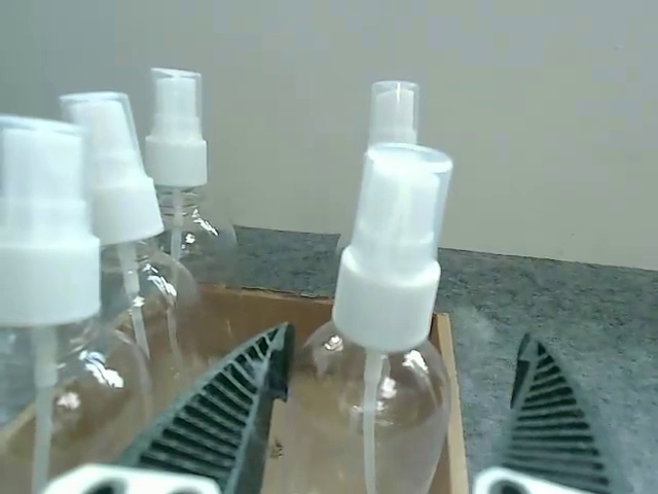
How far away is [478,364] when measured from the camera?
253 millimetres

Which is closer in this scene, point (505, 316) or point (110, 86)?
point (505, 316)

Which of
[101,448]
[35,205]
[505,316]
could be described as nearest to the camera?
[35,205]

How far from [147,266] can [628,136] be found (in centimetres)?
32.6

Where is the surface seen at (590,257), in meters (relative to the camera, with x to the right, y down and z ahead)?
(0.196, 0.008, 0.364)

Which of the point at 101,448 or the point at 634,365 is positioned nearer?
the point at 101,448

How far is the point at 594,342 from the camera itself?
0.28 m

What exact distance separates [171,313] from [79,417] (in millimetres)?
45

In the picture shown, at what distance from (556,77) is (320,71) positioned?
0.541 feet

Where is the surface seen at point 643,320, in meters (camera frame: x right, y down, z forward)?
(0.193, 0.046, 0.297)

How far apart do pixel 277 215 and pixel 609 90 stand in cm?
26.4

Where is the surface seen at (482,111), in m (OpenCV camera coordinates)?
(0.102, -0.098, 0.334)

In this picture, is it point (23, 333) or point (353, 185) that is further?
point (353, 185)

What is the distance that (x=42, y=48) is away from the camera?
379 millimetres

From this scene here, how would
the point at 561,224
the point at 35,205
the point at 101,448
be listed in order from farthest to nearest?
the point at 561,224
the point at 101,448
the point at 35,205

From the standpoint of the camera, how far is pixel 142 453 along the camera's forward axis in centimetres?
7.9

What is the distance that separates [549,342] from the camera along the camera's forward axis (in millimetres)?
273

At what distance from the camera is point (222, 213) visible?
41.2cm

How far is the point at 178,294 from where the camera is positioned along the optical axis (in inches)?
5.96

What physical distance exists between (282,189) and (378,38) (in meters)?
0.14

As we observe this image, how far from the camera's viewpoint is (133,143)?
135 mm

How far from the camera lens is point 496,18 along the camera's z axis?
308 millimetres

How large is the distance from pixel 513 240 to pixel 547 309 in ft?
0.27
